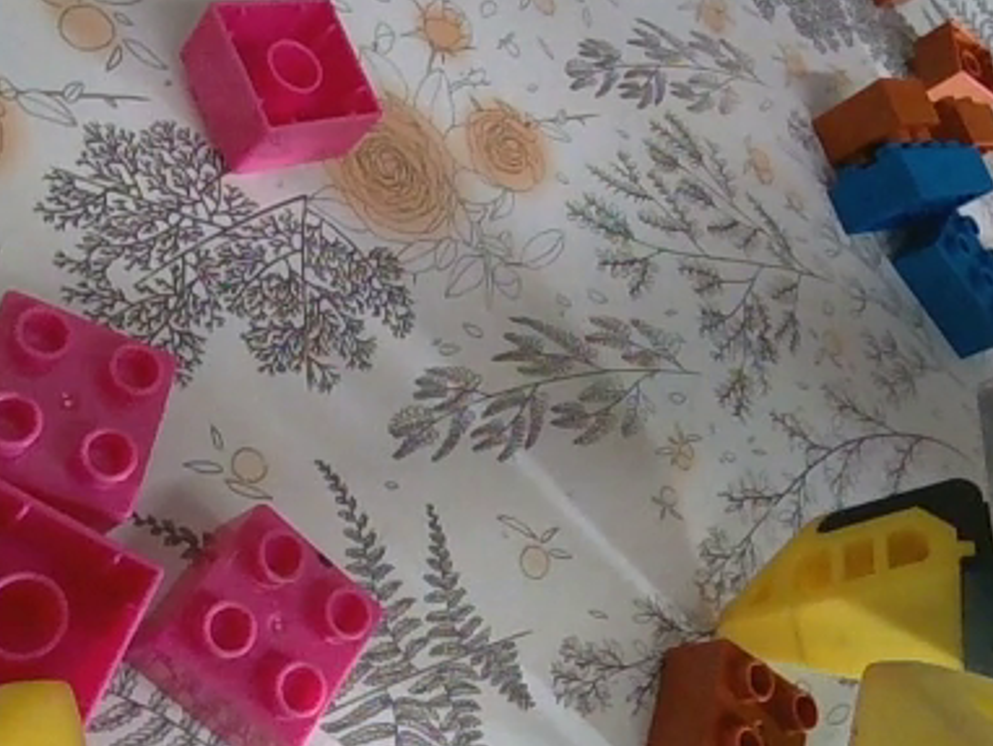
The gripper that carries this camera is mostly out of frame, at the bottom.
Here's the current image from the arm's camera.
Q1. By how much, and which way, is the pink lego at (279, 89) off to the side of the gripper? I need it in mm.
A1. left 39 millimetres

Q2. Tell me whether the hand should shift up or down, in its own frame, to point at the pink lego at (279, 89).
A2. up

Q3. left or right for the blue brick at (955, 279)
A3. right

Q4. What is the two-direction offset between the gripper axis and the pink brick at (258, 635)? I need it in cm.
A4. left 3.5 centimetres, down 4.8 centimetres

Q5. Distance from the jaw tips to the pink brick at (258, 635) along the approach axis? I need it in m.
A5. 0.066 metres

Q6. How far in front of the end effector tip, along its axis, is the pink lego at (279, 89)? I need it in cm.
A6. 15.1 centimetres

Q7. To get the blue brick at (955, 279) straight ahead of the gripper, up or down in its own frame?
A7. down

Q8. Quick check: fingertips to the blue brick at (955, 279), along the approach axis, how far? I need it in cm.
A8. 27.9 centimetres

